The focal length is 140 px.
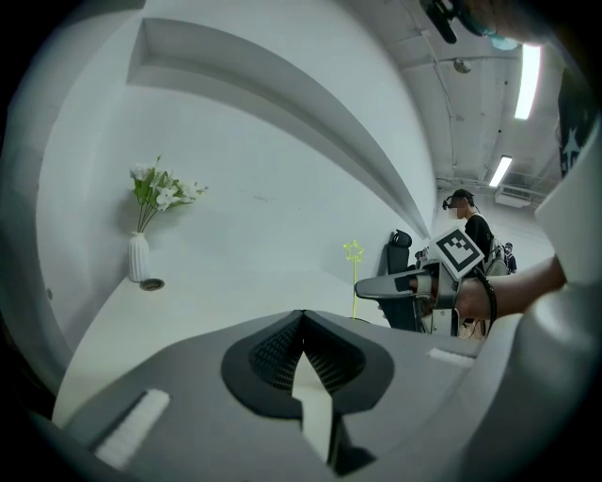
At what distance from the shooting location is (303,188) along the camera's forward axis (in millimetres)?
588

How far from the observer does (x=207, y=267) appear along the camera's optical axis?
0.414 meters

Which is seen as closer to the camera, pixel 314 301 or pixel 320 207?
pixel 314 301

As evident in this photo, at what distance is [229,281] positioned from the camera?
0.425 metres

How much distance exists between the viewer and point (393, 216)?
1296 millimetres

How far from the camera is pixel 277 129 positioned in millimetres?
459

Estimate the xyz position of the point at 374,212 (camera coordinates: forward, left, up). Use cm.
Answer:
(101.5, -56.7, 21.6)

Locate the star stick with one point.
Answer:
(355, 283)

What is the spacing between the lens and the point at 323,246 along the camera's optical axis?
2.396ft

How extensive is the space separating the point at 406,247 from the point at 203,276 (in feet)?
5.638

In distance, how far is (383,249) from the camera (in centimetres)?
126.1

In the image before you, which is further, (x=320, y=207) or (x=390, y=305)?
(x=320, y=207)

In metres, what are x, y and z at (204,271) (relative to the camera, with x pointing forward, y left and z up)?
(0.408, 0.317, -0.103)

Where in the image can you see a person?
(470,219)

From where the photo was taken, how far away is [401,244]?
1276 mm

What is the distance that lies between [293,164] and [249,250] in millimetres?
384

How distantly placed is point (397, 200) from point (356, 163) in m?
0.863

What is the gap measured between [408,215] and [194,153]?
7.400ft

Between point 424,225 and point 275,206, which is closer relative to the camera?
point 275,206
